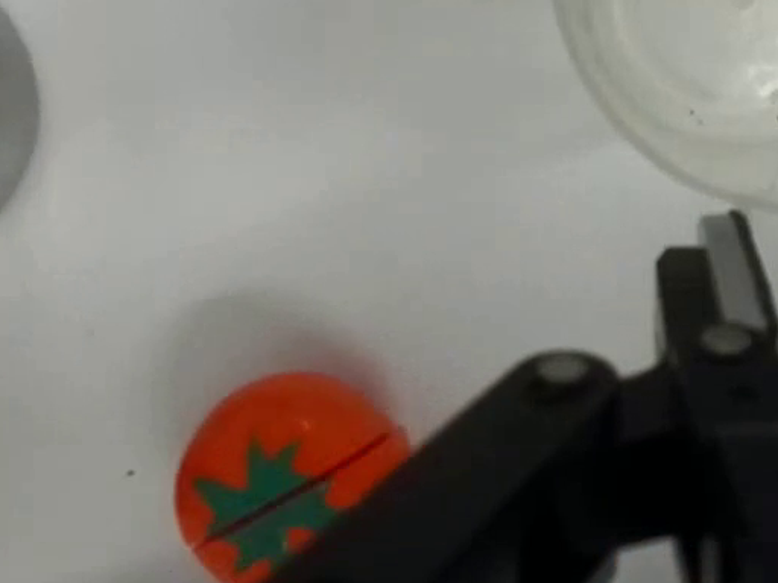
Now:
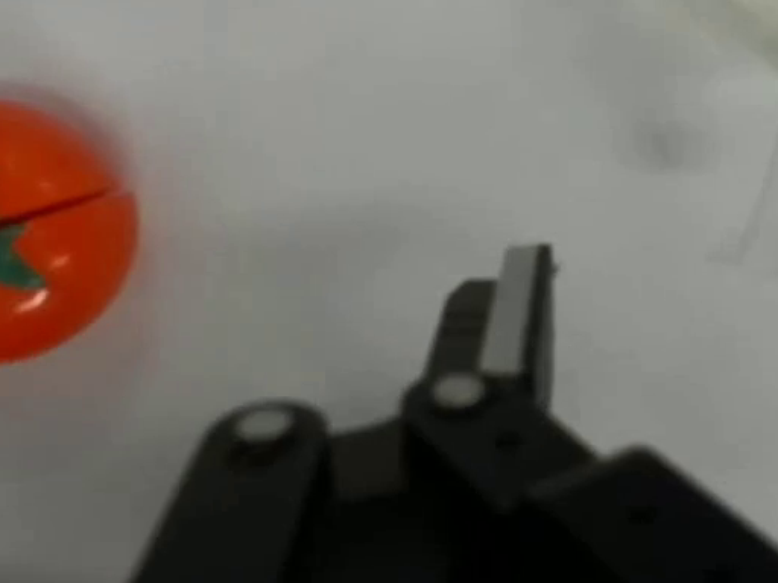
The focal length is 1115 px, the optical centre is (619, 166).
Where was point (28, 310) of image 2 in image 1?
hidden
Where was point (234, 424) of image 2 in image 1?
on the gripper
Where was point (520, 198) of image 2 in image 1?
hidden
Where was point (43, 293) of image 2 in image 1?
hidden
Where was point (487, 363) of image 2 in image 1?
on the gripper
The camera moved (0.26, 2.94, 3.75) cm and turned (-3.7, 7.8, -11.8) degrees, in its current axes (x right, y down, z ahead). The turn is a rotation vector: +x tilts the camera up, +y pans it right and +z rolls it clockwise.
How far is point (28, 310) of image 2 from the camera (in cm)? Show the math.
Same point in image 1: hidden, so can't triangulate
Estimated depth ~ 24.9 cm
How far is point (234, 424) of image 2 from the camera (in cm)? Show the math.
Same point in image 1: it moves with the camera, so can't triangulate
Estimated depth ~ 10.8 cm
